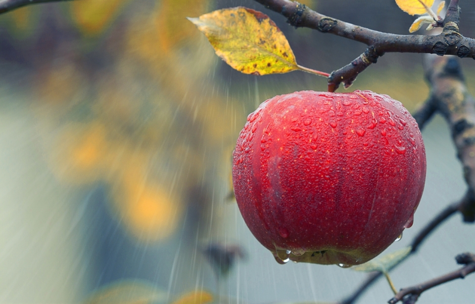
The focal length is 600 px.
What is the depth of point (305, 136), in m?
0.236
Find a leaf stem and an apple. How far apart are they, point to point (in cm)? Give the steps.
Leaf stem: pixel (313, 71), depth ≈ 25.7 cm
Apple: pixel (329, 175), depth ≈ 23.3 cm
Gap in the image plane ≈ 4.4 cm
Depth gap = 25.7 − 23.3 = 2.4 cm
Total distance = √(gap in the image plane² + depth gap²) = √(4.4² + 2.4²) = 5.0 cm
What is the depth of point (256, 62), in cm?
25.9
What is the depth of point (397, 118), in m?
0.245
